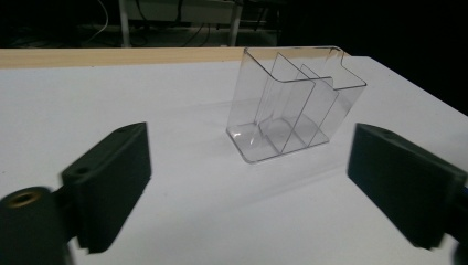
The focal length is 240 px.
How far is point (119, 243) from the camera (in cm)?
17.7
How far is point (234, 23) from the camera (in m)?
1.641
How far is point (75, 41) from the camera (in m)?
1.430
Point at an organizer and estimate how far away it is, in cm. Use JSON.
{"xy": [293, 104], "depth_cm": 21.3}
